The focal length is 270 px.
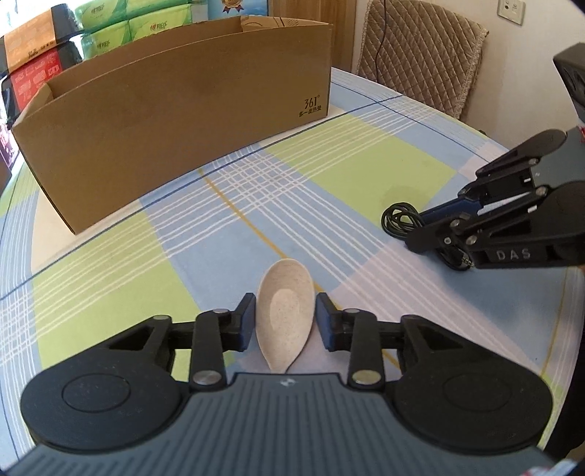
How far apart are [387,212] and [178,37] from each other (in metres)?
0.388

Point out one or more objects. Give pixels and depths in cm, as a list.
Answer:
- pale speckled spoon [284, 315]: 14.9 cm

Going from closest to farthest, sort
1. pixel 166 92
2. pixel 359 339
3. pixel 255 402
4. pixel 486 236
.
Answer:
pixel 255 402 < pixel 359 339 < pixel 486 236 < pixel 166 92

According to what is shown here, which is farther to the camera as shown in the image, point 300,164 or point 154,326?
point 300,164

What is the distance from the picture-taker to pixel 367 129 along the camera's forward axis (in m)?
0.320

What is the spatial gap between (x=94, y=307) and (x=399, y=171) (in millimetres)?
302

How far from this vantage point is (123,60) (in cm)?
27.9

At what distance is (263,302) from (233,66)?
0.203m

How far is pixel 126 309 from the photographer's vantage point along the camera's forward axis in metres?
0.163

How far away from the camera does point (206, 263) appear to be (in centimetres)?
19.1

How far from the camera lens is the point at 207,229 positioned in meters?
0.212

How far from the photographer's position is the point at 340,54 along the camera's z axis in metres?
0.880

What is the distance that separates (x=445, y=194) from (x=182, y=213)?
0.250 m

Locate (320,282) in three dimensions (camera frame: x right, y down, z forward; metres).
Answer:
(0.020, 0.033, 0.181)

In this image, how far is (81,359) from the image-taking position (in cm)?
5.5

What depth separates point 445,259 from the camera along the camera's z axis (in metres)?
0.185

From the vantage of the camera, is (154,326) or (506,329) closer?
(154,326)

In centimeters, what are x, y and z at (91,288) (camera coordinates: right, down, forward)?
(-15.8, 4.3, 17.1)
